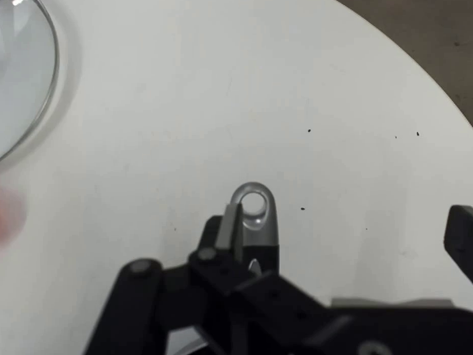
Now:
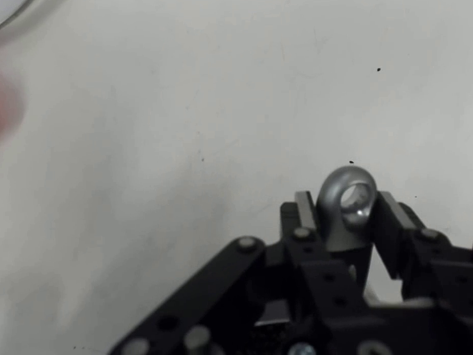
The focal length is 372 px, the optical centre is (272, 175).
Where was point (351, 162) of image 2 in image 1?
[301, 208]
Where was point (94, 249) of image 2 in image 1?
[88, 325]
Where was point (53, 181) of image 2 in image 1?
[51, 270]
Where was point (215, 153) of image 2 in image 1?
[185, 222]
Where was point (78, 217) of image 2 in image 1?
[73, 298]
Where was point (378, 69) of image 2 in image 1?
[309, 130]
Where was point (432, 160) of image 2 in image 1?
[372, 194]
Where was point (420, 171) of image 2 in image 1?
[364, 205]
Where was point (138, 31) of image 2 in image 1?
[113, 138]
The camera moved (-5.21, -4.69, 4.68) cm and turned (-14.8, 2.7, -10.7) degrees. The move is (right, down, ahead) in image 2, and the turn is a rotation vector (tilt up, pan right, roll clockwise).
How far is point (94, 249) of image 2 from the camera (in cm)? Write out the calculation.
Same point in image 1: (88, 325)
Lens distortion: small
Without the rotation = (88, 325) rotated by (14.8, -2.7, 10.7) degrees = (61, 188)
Disparity in y = 188 - 249 = -61 px
Pixels from centre = 188 - 175 = 13 px
Depth = (focal length * move down - pixels from centre * move ahead) / disparity = (372 * (-4.69) - 13 * 4.68) / (-61) = (-1744.68 - 60.84) / (-61) = -1805.52 / (-61) = 29.6 cm
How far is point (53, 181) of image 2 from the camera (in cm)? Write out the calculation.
Same point in image 1: (51, 270)
Lens distortion: small
Without the rotation = (51, 270) rotated by (14.8, -2.7, 10.7) degrees = (26, 129)
Disparity in y = 129 - 181 = -52 px
Pixels from centre = 129 - 175 = -46 px
Depth = (focal length * move down - pixels from centre * move ahead) / disparity = (372 * (-4.69) - (-46) * 4.68) / (-52) = (-1744.68 - (-215.28)) / (-52) = -1529.4 / (-52) = 29.4 cm
